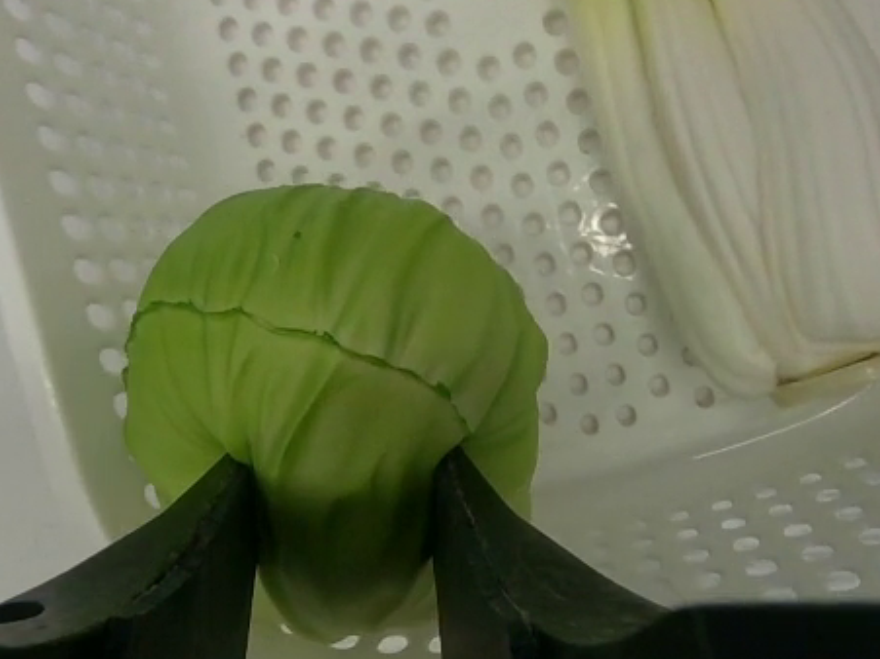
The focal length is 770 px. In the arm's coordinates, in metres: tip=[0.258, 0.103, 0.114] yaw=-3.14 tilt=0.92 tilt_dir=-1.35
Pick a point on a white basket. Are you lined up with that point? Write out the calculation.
White basket: pixel (160, 53)
Where the gripper would land, going straight down: (347, 465)
Error right in the picture ≈ -0.078 m
Error up in the picture ≈ 0.115 m
Picture right, in the arm's axes = (cos(yaw), sin(yaw)) = (cos(-3.14), sin(-3.14)) = (-1.000, -0.002)
Picture up, in the arm's axes = (-sin(yaw), cos(yaw)) = (0.002, -1.000)
Move = error right * picture right + error up * picture up = -0.078 * (-1.000, -0.002) + 0.115 * (0.002, -1.000) = (0.078, -0.115) m
Goal = tip + move = (0.258, 0.103) + (0.078, -0.115) = (0.336, -0.012) m
Length of the move = sqrt(0.078^2 + (-0.115)^2) = 0.139 m
Lined up (within 0.02 m)? 0.139 >= 0.02, so no
